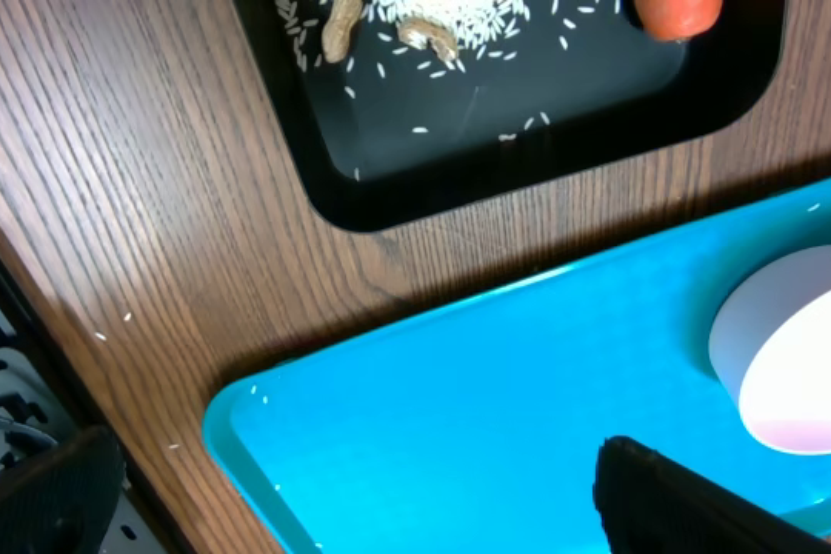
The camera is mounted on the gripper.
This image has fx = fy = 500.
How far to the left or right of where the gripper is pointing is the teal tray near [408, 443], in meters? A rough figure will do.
0.03 meters right, roughly.
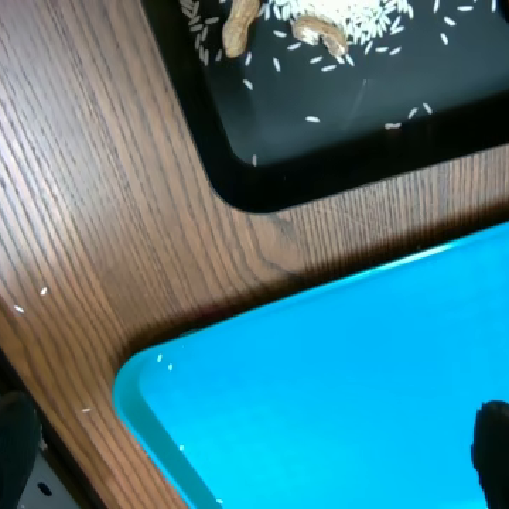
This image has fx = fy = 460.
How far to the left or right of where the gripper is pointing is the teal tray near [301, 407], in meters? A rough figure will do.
0.03 meters right, roughly.
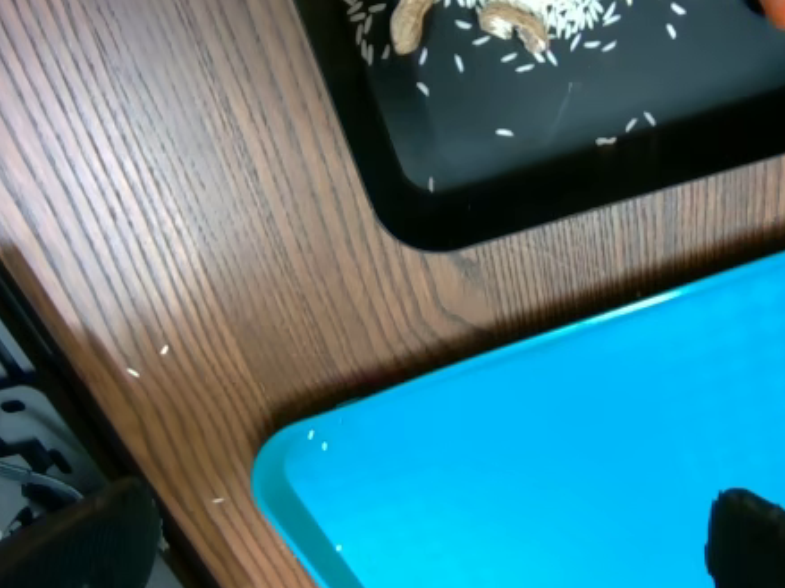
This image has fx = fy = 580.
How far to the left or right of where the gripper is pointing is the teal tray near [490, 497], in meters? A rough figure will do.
0.03 meters right, roughly.
